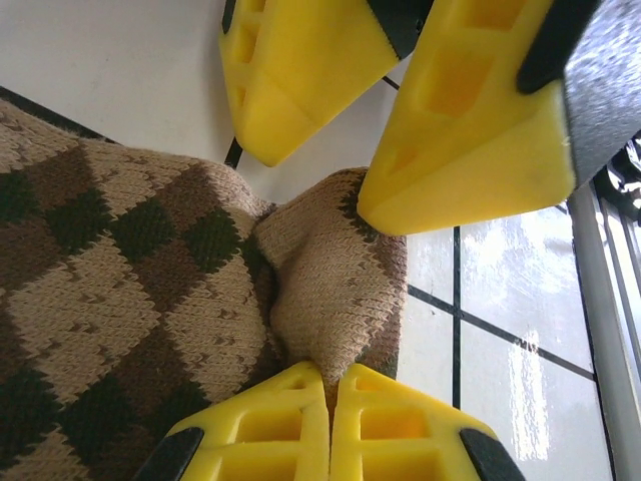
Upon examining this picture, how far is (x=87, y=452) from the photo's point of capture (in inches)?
2.89

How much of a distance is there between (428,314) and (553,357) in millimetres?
80

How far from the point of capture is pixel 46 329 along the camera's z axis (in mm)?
76

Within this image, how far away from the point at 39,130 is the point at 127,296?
4.4 cm

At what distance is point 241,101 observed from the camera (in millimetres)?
109

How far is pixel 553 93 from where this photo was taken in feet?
0.178

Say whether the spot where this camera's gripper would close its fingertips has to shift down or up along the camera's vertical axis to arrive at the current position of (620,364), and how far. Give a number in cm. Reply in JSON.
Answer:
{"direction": "down", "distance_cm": 2.9}

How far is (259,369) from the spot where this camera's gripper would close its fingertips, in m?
0.016

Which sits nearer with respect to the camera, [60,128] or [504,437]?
[60,128]

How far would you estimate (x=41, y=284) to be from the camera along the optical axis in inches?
3.08

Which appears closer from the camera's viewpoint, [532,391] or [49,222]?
[49,222]

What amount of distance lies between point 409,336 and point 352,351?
5.7 cm

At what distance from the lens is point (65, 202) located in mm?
86

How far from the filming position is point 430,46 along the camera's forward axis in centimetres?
6.8

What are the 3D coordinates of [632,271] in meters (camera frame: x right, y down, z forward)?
(0.211, 0.019, 0.263)

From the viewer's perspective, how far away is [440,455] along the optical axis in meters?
0.058

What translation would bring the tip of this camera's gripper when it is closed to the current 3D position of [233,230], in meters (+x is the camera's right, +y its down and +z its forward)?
(-0.023, -0.037, 0.009)

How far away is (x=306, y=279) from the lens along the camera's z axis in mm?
95

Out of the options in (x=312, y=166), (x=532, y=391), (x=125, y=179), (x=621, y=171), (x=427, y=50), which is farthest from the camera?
(x=621, y=171)

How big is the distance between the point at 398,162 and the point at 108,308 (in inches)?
2.61

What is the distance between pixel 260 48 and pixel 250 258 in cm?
5.4

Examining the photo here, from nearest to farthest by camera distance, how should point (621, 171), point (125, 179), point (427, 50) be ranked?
1. point (427, 50)
2. point (125, 179)
3. point (621, 171)

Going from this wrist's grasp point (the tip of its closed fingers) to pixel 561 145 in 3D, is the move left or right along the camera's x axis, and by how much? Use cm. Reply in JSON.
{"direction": "right", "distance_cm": 3.7}

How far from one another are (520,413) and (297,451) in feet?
0.434

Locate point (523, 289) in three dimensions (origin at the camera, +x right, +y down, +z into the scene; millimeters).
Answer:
(98, 22, 188)

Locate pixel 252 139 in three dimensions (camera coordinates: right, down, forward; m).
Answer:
(-0.018, -0.029, 0.110)

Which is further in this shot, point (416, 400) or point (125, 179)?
point (125, 179)
